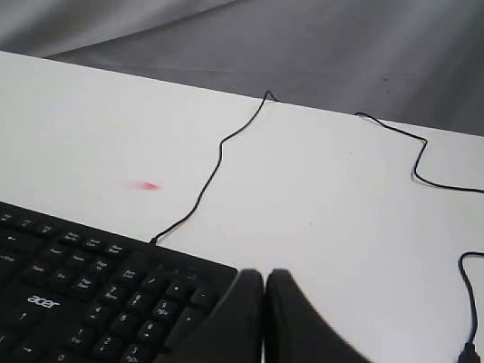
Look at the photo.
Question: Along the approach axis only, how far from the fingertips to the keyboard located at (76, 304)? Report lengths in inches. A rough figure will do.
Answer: 6 inches

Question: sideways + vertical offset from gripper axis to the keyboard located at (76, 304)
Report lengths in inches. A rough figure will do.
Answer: Left: 5 inches; down: 4 inches

